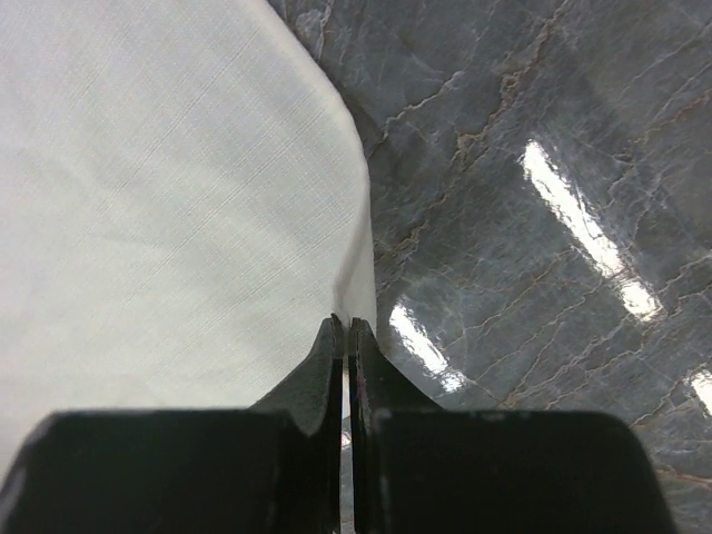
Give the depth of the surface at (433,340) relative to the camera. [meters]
Around 0.186 m.
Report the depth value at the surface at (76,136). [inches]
I'd say 7.8 in.
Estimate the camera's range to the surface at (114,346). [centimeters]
About 24.0 cm from the camera.
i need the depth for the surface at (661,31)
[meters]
Approximately 0.130 m.
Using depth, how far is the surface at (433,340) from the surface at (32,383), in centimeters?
About 25.4 cm, straight-line.
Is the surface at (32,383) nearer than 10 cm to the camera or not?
no
